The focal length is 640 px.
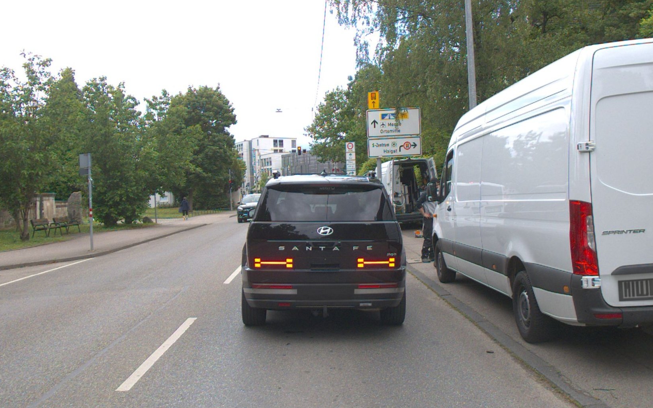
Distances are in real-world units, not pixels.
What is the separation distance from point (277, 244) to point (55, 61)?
62.8 feet

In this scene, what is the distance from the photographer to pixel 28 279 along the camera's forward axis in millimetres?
13736

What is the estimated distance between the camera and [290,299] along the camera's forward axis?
6638mm

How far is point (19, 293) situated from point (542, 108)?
955cm

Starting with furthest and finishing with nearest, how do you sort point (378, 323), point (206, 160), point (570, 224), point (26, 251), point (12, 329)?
point (206, 160) > point (26, 251) > point (12, 329) > point (378, 323) > point (570, 224)

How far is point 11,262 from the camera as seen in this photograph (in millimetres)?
17322

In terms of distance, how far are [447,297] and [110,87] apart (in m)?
30.7

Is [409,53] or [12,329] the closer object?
[12,329]

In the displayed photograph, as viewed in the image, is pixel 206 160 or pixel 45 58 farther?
pixel 206 160

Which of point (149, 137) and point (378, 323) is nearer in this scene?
point (378, 323)

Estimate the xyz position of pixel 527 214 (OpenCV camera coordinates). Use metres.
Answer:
(1.99, 0.10, 6.35)

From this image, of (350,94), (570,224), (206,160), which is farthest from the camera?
(350,94)

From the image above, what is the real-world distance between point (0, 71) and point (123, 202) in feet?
41.1

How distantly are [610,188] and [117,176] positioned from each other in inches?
1217

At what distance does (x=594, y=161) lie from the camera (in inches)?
200

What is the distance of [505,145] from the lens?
23.5 feet

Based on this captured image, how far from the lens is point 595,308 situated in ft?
16.6

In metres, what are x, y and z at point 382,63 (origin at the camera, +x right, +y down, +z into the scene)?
(2.32, -5.49, 26.32)

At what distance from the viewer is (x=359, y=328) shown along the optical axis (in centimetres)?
691

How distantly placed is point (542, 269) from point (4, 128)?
68.1 feet

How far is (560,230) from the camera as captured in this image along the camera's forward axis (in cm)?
557

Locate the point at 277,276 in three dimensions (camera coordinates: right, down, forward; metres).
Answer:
(-0.51, 0.71, 6.71)

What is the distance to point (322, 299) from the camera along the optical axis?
664cm
